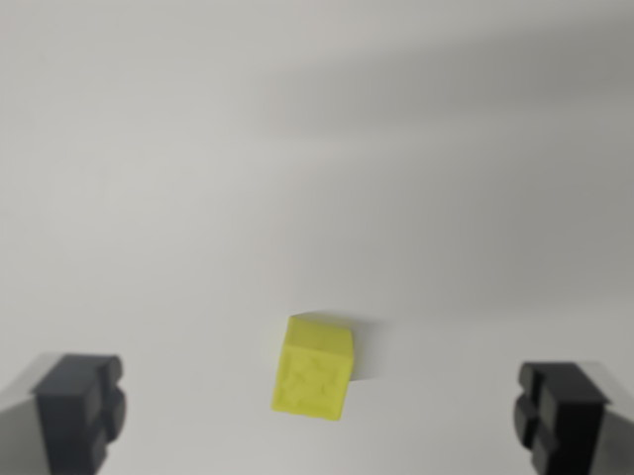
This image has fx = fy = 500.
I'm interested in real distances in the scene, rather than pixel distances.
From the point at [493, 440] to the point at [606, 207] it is 22.4 centimetres.
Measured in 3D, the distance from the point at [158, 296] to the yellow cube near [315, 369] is 14.7 centimetres.
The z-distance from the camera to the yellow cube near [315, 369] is 37.6 centimetres.
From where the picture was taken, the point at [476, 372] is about 43.5 centimetres away.
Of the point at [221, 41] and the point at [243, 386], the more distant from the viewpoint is the point at [243, 386].
